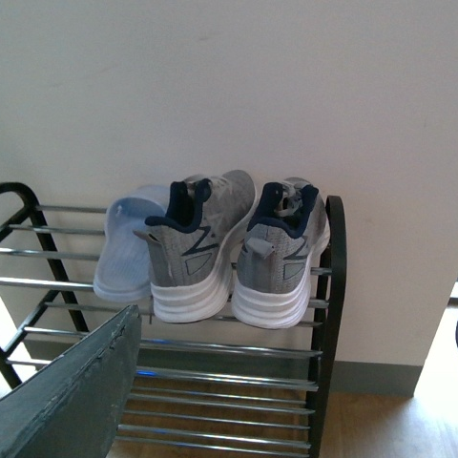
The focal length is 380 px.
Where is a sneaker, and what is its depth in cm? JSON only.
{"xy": [288, 231], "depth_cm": 34.2}
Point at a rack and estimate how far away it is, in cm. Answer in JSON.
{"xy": [214, 391], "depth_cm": 88.0}
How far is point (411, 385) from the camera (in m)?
0.858
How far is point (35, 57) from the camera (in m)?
0.503
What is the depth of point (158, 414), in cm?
81.9
